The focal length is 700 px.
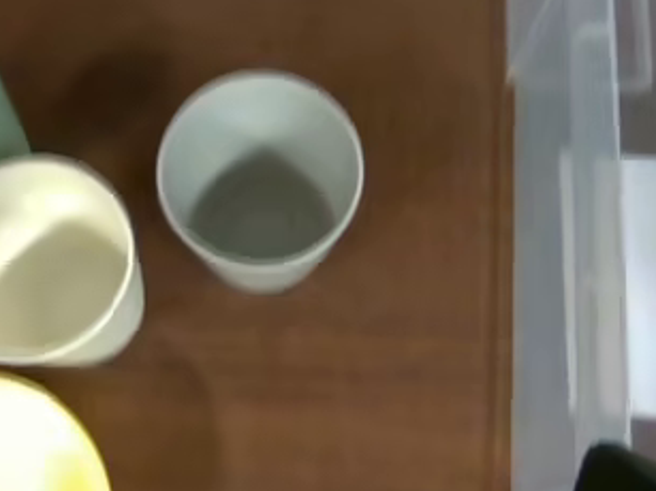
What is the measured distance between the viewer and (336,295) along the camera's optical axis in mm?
332

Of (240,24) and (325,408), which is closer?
(325,408)

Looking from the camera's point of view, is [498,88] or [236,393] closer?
[236,393]

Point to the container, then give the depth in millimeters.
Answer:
(592, 173), 214 millimeters

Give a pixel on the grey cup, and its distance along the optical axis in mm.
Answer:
(259, 180), 336 mm

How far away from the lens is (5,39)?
363mm

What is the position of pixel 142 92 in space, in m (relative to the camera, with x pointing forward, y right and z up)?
(0.358, -0.099, 0.081)

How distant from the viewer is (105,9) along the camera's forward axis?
1.219ft

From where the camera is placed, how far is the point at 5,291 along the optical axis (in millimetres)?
297

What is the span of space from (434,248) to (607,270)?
144 mm

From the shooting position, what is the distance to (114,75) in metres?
0.360

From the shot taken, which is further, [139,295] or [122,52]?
[122,52]

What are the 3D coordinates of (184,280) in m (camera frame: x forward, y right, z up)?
(0.329, -0.069, -0.017)

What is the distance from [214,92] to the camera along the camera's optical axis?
264 millimetres

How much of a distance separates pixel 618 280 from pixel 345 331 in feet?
0.499

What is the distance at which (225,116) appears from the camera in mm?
282

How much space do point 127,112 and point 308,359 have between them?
0.159 metres

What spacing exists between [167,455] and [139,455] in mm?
13

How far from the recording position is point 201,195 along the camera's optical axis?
31.4 cm

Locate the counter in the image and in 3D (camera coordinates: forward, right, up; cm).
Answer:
[398, 410], at (31.7, 3.1, -7.4)
